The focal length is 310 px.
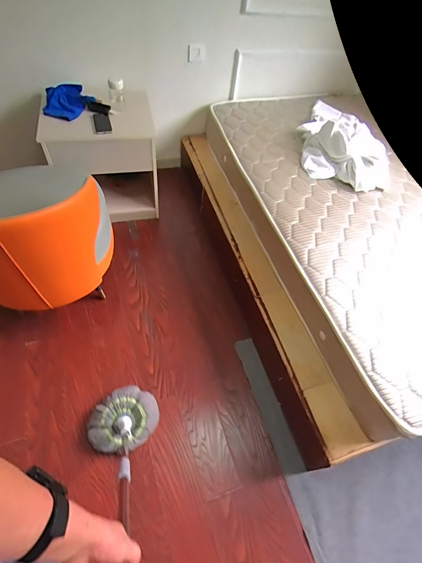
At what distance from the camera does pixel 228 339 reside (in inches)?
59.87

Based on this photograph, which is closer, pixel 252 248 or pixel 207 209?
pixel 252 248

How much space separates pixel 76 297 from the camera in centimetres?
134.4

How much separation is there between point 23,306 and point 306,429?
4.264ft

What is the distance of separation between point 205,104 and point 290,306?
1292 mm

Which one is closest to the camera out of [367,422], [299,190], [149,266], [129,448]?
[367,422]

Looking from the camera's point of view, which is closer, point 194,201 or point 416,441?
point 416,441

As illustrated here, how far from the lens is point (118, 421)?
4.050ft

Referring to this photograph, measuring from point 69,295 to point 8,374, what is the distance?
1.745 ft

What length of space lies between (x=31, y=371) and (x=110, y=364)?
0.371 m

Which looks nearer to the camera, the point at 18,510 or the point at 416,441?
the point at 18,510

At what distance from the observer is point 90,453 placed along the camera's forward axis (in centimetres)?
122.1

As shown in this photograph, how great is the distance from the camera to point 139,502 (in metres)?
1.162

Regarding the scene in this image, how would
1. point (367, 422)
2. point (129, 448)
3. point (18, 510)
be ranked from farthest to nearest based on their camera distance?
point (129, 448)
point (367, 422)
point (18, 510)

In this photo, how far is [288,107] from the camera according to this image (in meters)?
1.789

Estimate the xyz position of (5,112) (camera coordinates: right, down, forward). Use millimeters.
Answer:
(-1030, -845, 1571)

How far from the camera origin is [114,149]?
1.494 meters

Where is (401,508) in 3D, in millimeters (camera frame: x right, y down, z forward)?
(715, 853, 1177)

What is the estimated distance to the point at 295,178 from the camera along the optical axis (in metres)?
1.553

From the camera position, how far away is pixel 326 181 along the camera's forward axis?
1.528m

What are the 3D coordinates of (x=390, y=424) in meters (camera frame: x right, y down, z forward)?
(0.559, 0.446, 0.975)

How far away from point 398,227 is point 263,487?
48.83 inches

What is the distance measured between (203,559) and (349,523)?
537 mm
